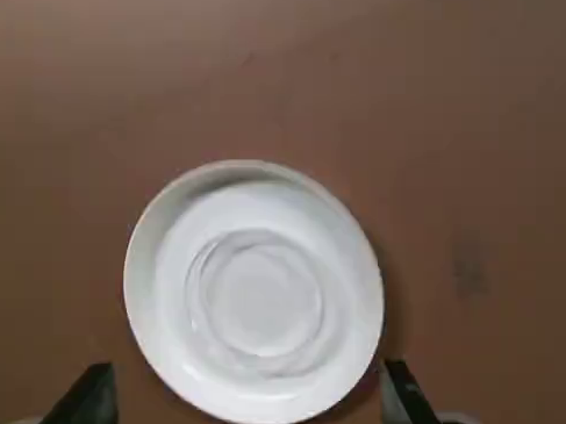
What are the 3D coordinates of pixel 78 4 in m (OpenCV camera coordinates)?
(-0.153, -0.155, 0.330)

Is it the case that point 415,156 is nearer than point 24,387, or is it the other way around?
point 415,156

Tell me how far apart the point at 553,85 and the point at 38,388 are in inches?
17.79

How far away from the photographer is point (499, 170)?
0.904 ft

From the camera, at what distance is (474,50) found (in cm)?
27.0

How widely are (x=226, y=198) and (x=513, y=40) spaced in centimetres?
20.6

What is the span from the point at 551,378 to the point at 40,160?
1.305ft

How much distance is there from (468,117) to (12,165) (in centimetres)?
34.8

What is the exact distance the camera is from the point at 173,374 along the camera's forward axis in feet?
1.095

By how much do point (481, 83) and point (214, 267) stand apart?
0.705 ft

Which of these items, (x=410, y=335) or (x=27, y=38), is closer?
(x=410, y=335)

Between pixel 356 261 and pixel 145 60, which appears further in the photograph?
pixel 145 60

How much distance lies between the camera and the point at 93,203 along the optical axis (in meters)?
0.349

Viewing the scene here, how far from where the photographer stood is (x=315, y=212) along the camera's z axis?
0.985ft

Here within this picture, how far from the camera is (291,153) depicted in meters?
0.305

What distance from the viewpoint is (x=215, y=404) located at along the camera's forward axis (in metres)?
0.328

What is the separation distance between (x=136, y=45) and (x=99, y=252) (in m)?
0.161

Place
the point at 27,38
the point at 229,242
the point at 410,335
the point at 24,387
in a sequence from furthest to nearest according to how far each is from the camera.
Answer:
the point at 24,387, the point at 27,38, the point at 229,242, the point at 410,335

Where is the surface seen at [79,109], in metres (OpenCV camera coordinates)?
(-0.156, -0.079, 0.341)

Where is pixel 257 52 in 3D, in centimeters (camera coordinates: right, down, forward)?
(-1.7, -10.8, 30.2)

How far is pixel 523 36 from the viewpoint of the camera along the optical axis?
26.3cm

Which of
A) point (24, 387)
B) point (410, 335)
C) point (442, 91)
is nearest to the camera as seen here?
point (442, 91)

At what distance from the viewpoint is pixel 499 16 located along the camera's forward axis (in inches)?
10.42
